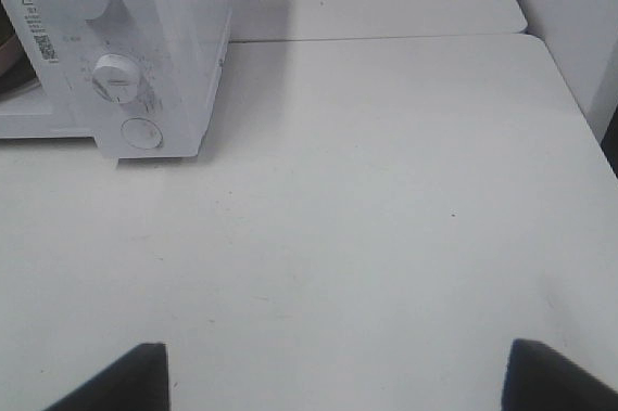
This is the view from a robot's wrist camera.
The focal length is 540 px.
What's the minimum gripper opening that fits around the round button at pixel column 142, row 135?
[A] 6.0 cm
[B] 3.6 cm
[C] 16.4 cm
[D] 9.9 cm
B
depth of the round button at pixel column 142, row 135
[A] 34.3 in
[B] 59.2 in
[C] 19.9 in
C
